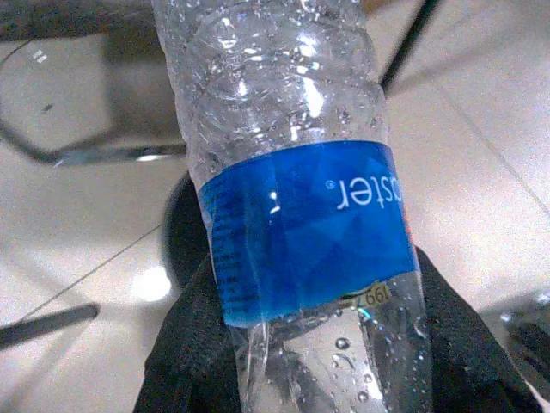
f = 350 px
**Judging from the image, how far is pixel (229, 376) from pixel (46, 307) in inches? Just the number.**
27

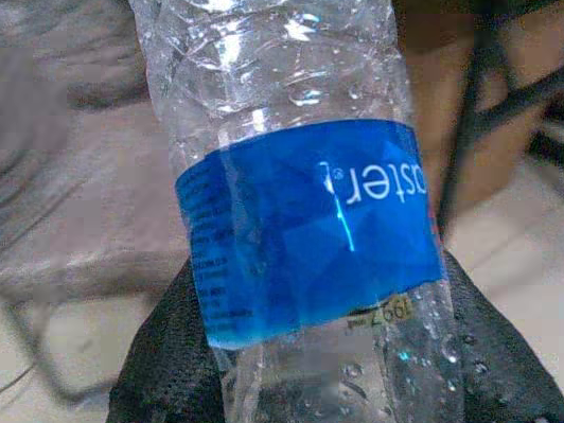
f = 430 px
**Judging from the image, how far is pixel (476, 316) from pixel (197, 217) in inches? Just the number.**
2

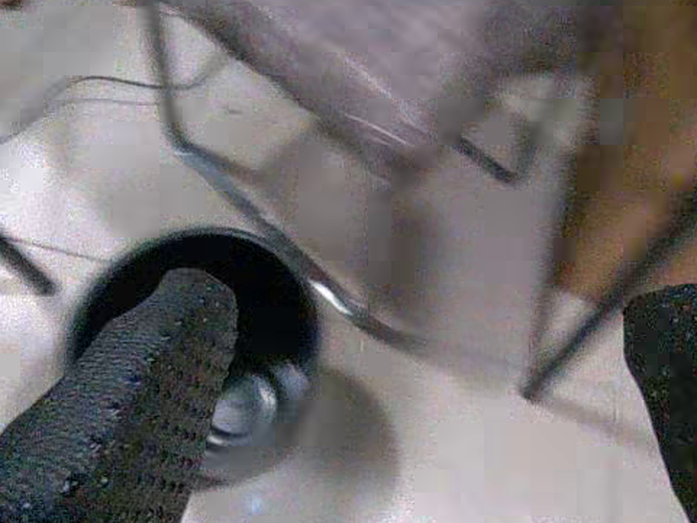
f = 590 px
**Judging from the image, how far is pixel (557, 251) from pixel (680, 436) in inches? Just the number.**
33

